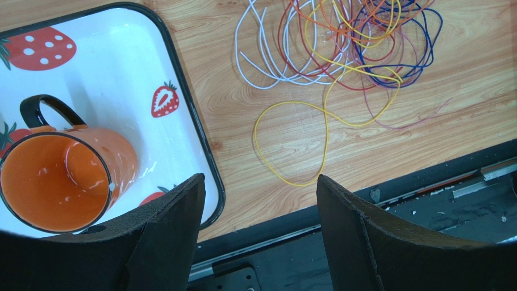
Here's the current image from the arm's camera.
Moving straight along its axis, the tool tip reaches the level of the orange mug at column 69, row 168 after 8.5 cm.
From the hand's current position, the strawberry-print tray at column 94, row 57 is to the left.
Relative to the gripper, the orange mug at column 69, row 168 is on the left.
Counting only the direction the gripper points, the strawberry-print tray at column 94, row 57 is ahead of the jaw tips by 17.6 cm.
